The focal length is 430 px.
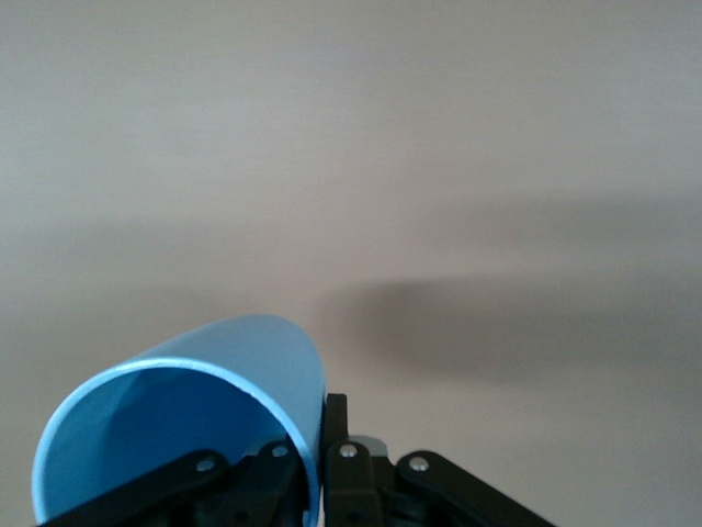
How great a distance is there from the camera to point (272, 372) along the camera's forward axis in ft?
0.449

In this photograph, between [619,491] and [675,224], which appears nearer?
[675,224]

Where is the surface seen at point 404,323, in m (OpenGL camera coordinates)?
(0.036, -0.042, -0.306)

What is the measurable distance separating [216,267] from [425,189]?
16.1cm

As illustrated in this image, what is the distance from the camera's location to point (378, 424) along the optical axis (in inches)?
12.97

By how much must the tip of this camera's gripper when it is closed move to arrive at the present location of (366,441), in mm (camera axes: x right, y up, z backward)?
(15, 4, 30)

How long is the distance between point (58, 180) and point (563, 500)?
454 millimetres

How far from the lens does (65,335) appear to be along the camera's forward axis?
348mm

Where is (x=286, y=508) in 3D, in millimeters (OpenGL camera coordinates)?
(-16, -58, -101)

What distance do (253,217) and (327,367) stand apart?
0.406ft

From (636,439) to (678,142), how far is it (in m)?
0.207

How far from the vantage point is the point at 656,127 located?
0.254 metres

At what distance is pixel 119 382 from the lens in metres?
0.142

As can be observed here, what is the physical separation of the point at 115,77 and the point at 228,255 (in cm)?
14.4

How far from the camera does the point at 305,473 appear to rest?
117mm

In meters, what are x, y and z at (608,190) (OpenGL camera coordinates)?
(0.161, 0.047, -0.266)

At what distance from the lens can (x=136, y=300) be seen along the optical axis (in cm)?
33.1

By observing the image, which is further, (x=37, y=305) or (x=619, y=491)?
(x=37, y=305)

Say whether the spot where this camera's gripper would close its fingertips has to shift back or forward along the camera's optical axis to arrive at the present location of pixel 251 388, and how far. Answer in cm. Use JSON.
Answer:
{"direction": "back", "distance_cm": 5.0}

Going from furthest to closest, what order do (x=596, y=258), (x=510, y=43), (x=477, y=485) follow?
(x=596, y=258) → (x=510, y=43) → (x=477, y=485)

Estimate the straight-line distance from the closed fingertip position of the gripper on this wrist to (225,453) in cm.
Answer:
5.8

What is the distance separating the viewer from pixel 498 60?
0.841ft

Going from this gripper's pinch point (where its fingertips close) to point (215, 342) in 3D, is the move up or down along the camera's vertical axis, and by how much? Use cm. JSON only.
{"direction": "up", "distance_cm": 2.6}

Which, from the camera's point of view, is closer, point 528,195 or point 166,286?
point 528,195

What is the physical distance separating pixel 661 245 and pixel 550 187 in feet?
0.266

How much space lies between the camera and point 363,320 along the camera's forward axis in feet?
1.015

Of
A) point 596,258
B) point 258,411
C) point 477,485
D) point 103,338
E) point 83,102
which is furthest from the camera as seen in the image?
point 103,338
